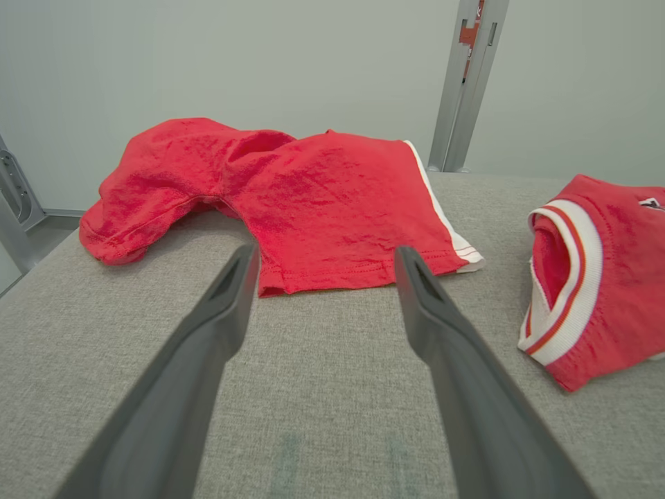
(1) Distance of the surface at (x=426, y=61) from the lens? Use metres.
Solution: Around 0.585 metres.
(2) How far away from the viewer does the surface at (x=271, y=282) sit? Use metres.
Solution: 0.221 metres from the camera.
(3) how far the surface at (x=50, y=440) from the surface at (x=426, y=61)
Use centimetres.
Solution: Somewhere around 67.4 centimetres.
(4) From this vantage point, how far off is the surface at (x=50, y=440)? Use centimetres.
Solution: Maybe 15.5 centimetres.
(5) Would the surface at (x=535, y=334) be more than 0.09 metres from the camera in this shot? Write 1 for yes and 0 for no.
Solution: 1
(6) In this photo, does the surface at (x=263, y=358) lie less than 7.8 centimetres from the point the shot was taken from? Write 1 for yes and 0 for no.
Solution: 0
